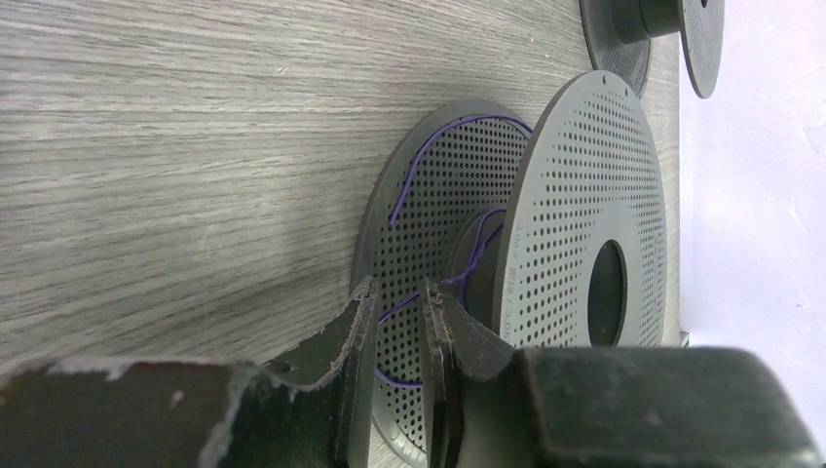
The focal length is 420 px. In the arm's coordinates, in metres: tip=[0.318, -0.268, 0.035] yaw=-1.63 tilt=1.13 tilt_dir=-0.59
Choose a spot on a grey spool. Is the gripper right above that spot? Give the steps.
Grey spool: at (620, 21)
Where the gripper would land: (403, 286)
Offset right in the picture ≈ 0.269 m
Offset up in the picture ≈ 0.204 m
Picture right, in the arm's axes = (cos(yaw), sin(yaw)) = (cos(-1.63), sin(-1.63)) = (-0.059, -0.998)
Picture up, in the arm's axes = (-sin(yaw), cos(yaw)) = (0.998, -0.059)
Move = offset right · picture right + offset up · picture up = 0.269 · (-0.059, -0.998) + 0.204 · (0.998, -0.059) = (0.188, -0.280) m
Goal = tip + move = (0.318, -0.268) + (0.188, -0.280) = (0.506, -0.548) m
Distance to move = √(0.188² + (-0.280)²) = 0.337 m
Lined up (within 0.02 m)? 0.337 ≥ 0.02, so no
